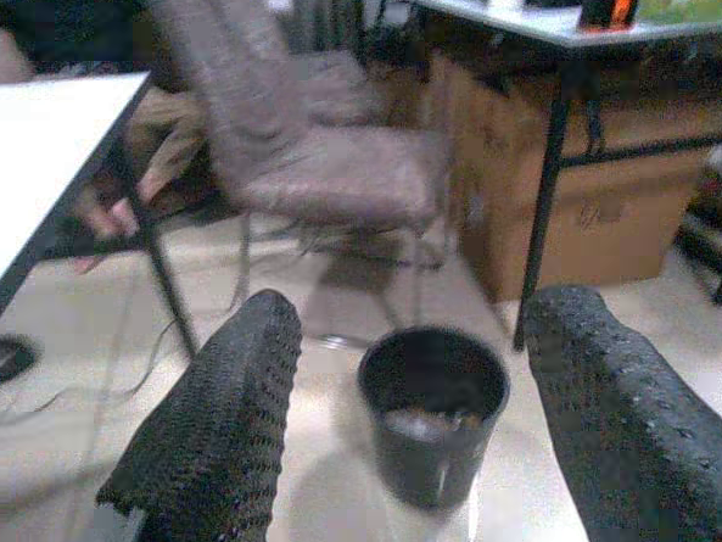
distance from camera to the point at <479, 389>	878 millimeters
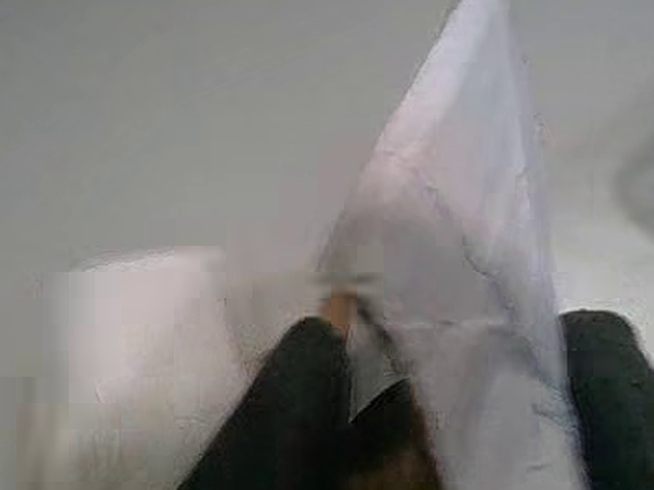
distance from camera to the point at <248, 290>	144 millimeters
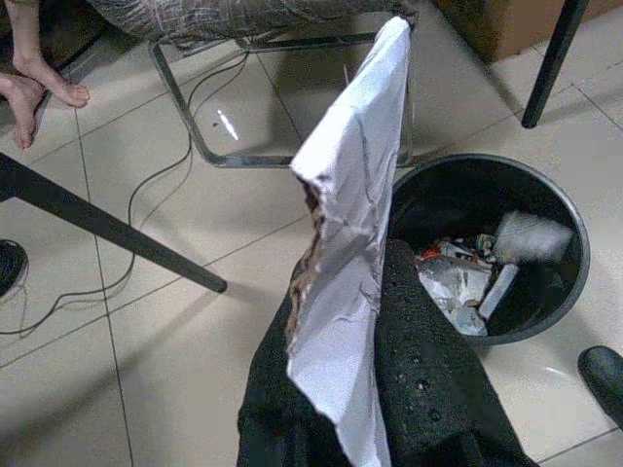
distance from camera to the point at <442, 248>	635 millimeters
